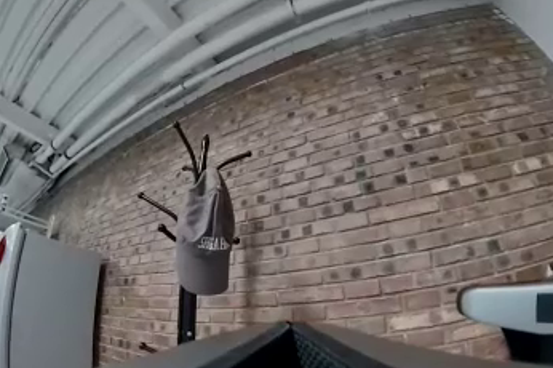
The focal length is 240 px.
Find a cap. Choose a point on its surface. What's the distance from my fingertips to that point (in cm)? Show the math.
Where the fingertips would meet: pixel (307, 320), depth ≈ 11.0 cm
Cap: pixel (206, 216), depth ≈ 49.2 cm
Forward = object depth − fingertip depth = 49.2 − 11.0 = 38.2 cm
Right of the fingertips ≈ -18.5 cm
Down from the fingertips ≈ -3.8 cm
Total distance = √(forward² + right² + down²) = √(38.2² + (-18.5)² + (-3.8)²) = 42.6 cm
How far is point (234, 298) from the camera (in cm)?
92.0
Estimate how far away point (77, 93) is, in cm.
171.9
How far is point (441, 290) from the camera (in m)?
0.663
